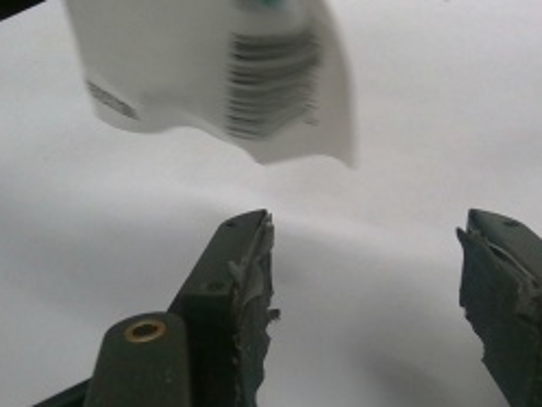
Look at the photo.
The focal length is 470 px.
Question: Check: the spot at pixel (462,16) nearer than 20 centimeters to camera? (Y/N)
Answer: N

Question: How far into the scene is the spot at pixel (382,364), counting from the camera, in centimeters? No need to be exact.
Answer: 14 centimeters

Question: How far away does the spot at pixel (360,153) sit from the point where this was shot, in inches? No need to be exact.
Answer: 8 inches

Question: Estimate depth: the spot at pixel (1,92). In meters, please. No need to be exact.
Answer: 0.32 meters

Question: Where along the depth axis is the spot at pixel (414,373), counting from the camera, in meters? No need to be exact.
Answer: 0.13 meters

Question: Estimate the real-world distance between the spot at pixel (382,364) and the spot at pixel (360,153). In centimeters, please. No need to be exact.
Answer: 10 centimeters

